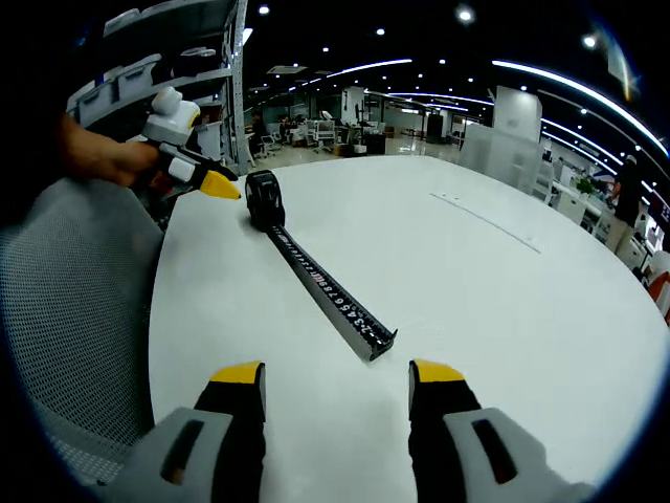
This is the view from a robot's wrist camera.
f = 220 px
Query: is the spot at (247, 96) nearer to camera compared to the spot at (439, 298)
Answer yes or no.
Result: no
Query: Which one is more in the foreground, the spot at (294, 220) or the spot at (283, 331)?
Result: spot at (283, 331)
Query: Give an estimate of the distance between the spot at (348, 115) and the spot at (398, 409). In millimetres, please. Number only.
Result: 6433
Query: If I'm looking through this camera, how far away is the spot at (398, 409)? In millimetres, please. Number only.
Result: 129
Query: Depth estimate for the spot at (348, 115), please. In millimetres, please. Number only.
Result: 5153
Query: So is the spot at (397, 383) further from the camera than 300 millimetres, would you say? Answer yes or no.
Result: no
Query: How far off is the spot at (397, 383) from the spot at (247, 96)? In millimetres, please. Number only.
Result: 7105
